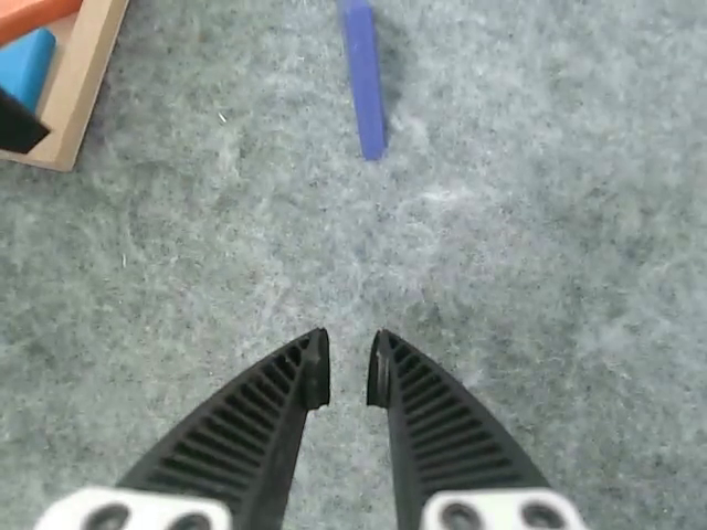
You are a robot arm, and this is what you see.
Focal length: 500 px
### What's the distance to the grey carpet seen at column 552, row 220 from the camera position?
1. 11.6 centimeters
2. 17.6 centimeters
2

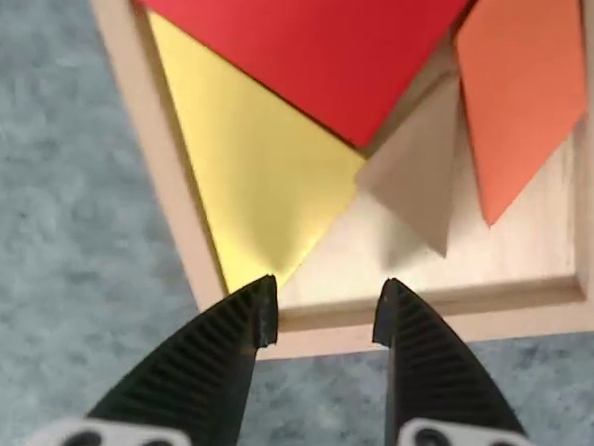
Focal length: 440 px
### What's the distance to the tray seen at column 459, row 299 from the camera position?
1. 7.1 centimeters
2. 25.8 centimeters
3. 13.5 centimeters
3

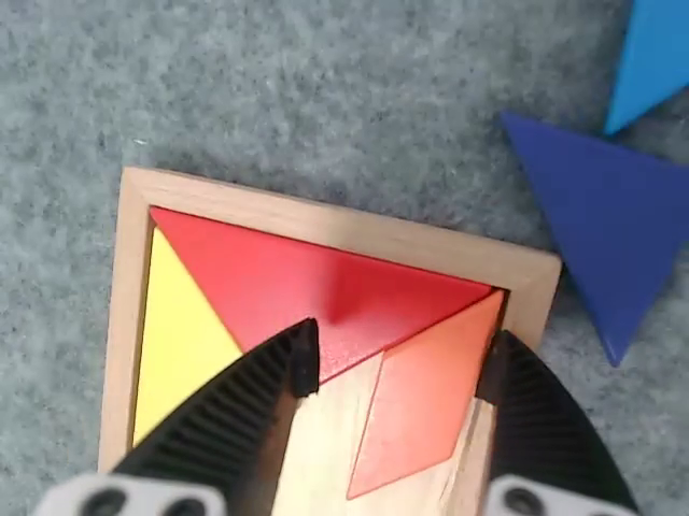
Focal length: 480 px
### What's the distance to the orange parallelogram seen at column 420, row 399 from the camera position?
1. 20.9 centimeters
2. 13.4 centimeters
2

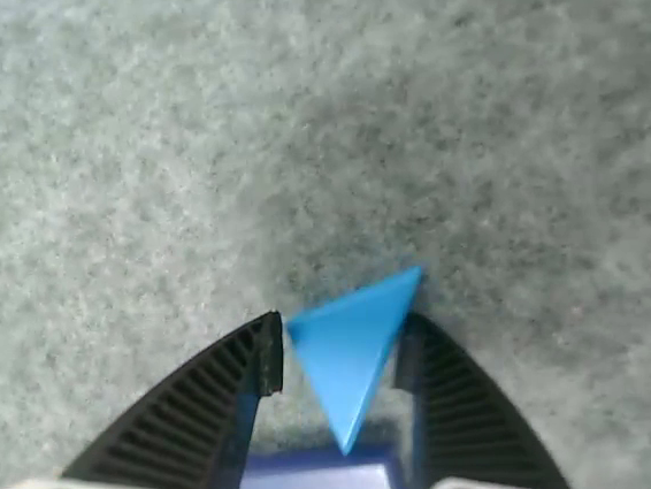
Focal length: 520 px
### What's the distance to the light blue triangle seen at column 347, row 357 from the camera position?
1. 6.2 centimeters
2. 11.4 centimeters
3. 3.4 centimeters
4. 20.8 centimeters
2

